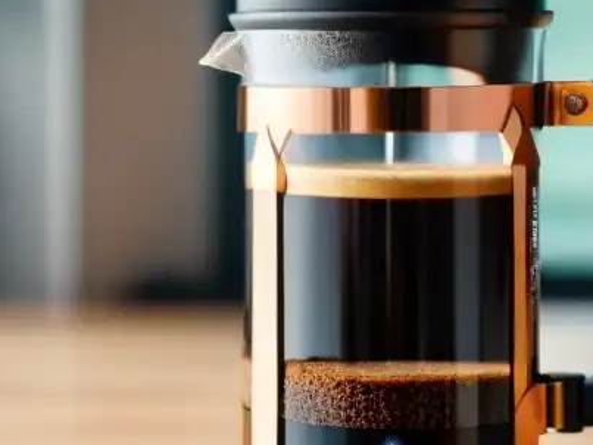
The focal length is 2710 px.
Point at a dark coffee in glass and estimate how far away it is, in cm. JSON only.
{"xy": [396, 335], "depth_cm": 87.7}
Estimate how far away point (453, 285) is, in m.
0.88
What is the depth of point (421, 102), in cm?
87.2
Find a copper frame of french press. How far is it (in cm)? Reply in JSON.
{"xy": [267, 277], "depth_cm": 88.8}
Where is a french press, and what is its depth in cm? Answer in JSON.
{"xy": [424, 254], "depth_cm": 87.7}
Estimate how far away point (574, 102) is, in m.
0.89
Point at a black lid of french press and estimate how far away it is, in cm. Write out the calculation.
Location: (387, 5)
Opposite edges: (237, 5), (545, 2)
Size in pixels = sqrt((545 - 237)**2 + (5 - 2)**2) = 308 px
Physical size ~ 9.9 cm
Distance = focal length * physical size / size in pixels = 2710 * 9.9 / 308 = 87.1 cm
